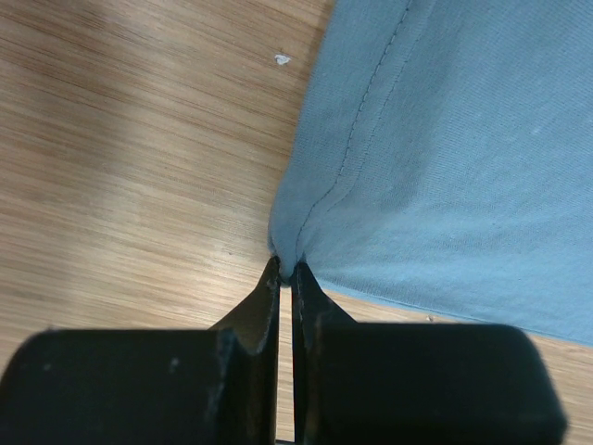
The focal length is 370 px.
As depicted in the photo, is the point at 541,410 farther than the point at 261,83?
No

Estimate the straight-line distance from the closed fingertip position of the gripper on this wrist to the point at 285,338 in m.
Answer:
0.06

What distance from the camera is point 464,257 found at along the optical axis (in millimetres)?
147

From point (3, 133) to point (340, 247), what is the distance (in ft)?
0.39

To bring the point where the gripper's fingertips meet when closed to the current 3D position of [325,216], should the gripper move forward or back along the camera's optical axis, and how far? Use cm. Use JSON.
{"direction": "back", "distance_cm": 1.9}

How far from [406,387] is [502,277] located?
0.15 m

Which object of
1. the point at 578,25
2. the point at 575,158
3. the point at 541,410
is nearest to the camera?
the point at 541,410

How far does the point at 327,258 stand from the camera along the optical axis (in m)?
0.15

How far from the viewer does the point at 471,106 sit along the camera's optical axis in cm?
10.2

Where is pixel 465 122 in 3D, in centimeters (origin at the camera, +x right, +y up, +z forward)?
(4.9, 3.0, 10.6)

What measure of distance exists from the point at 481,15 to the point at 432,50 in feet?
0.04

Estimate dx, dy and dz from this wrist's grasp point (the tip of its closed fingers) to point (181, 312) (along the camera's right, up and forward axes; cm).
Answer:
(-5.3, -2.5, 2.7)

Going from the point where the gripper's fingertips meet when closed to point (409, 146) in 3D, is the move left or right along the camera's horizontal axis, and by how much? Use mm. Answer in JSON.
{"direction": "right", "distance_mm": 38}

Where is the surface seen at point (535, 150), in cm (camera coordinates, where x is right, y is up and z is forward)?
(7.4, 2.3, 11.3)

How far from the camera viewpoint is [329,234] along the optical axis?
0.449 ft

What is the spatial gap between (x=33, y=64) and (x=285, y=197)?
80 millimetres

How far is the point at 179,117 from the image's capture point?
10.6cm

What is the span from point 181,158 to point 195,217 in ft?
0.08

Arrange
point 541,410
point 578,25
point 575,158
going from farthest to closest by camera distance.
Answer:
1. point 575,158
2. point 578,25
3. point 541,410

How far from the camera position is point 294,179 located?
4.74 inches

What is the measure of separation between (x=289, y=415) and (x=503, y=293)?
0.590 feet

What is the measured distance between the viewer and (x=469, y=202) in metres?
0.13

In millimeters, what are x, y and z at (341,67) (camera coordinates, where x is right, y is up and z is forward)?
(12, 41, 95)

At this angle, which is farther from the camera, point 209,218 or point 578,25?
point 209,218

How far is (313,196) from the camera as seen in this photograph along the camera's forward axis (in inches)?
4.89

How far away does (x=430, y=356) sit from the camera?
1.28 inches
